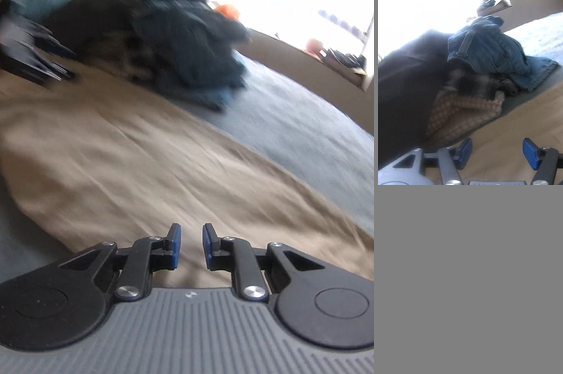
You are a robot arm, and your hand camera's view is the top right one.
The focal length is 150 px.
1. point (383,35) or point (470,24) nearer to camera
point (470,24)
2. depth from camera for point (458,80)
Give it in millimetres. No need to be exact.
275 mm
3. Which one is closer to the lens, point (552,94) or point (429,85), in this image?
point (552,94)
